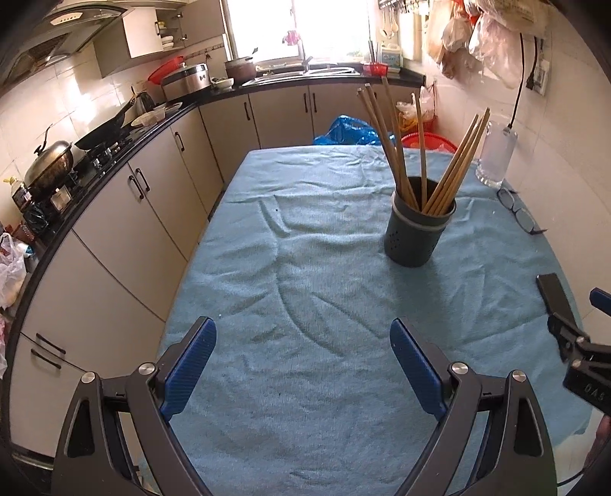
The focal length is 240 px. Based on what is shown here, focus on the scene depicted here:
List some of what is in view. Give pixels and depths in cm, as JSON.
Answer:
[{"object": "blue cloth", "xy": [306, 305], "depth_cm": 28.1}]

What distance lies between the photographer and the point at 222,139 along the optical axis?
4.572ft

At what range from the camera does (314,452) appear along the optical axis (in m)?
0.170

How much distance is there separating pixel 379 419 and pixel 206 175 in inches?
63.28

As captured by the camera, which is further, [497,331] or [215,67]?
[215,67]

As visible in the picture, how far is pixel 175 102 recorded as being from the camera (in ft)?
3.697

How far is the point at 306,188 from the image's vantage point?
44.0 cm

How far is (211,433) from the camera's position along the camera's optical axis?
7.24 inches

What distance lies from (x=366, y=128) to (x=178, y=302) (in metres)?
0.880

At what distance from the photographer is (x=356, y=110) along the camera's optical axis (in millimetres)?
1200

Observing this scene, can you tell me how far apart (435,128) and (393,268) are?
3.831 feet

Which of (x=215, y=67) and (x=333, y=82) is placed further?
(x=215, y=67)

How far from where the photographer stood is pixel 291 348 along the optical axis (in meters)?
0.248

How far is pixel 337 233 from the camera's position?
0.356m

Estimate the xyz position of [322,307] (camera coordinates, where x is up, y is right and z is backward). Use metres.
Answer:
(-0.064, 0.023, -0.278)

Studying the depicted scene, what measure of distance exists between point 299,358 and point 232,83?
5.536 feet

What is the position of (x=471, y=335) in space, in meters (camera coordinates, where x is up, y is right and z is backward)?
(-0.101, 0.211, -0.227)

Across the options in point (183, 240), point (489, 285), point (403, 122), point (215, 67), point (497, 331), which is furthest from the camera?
point (215, 67)
